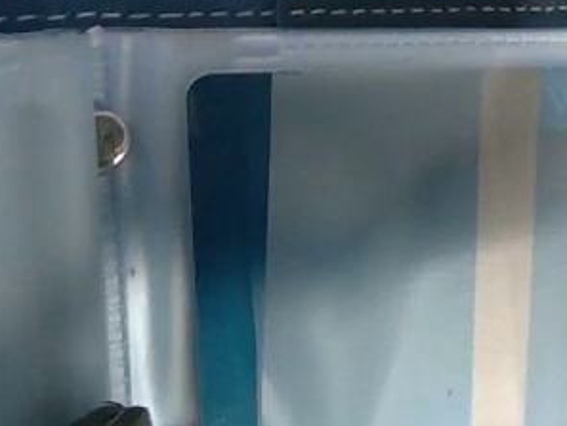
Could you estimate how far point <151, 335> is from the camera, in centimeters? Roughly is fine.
10 cm

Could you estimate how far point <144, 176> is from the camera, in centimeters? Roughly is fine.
10 cm

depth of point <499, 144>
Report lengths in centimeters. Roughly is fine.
11 cm

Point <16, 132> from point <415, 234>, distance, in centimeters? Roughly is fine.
5 cm

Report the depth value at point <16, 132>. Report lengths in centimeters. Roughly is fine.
9 cm

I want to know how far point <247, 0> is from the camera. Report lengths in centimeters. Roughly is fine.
11 cm

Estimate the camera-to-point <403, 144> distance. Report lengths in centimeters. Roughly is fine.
11 cm

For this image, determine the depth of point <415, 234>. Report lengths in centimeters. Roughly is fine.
11 cm

